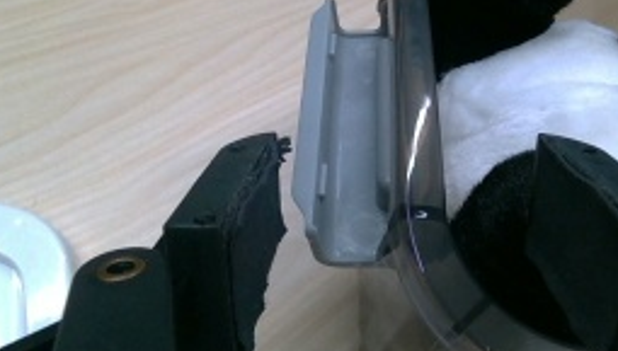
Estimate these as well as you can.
1. Report the depth value at the surface at (73, 25). Measure in mm.
306 mm
2. The surface at (136, 22) is how far from the camera? Measure in mm.
315 mm
3. how far away is the bin @ (420, 223) from the camera in this shot
Measure in mm.
105 mm
4. The matt grey plastic latch is how far from the camera? Measure in mm.
142 mm
